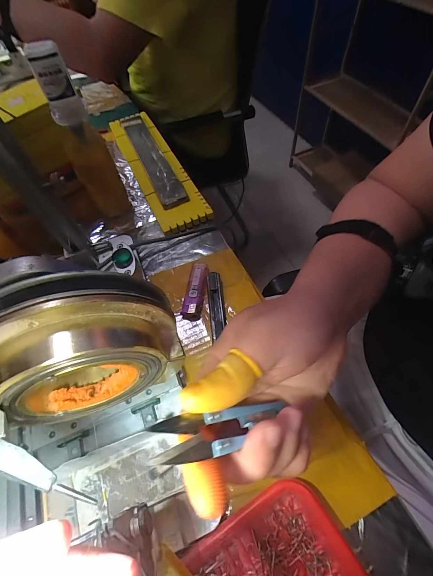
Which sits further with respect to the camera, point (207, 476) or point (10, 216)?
point (10, 216)

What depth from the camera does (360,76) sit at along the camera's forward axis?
127.8 centimetres

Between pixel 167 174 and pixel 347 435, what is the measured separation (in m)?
0.44

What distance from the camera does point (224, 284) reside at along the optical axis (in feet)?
1.20

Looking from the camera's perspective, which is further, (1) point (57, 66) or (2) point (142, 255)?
(2) point (142, 255)

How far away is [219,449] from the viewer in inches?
5.53

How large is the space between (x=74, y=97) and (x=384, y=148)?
4.927 feet

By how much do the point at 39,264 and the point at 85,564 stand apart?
12.2cm

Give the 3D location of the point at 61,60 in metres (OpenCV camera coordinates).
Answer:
(-0.163, -0.240, 0.294)

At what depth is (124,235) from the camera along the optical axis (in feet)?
1.32

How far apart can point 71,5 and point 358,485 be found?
5.552ft

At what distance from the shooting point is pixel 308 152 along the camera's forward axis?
1.60 metres

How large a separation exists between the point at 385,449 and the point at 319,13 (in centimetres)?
143.8

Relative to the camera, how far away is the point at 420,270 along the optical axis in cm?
24.7

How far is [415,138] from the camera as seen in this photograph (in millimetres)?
296

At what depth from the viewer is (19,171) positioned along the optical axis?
0.25 metres

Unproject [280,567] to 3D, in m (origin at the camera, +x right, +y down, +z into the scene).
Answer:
(0.051, 0.221, 0.220)

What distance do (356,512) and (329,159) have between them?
1531 millimetres

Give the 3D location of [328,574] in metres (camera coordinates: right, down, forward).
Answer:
(0.086, 0.222, 0.216)

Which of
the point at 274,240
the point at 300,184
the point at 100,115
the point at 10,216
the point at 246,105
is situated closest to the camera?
the point at 10,216

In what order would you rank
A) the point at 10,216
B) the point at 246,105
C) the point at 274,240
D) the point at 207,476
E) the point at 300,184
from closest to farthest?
1. the point at 207,476
2. the point at 10,216
3. the point at 246,105
4. the point at 300,184
5. the point at 274,240

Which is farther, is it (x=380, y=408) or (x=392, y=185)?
(x=380, y=408)

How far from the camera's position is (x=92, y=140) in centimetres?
37.3
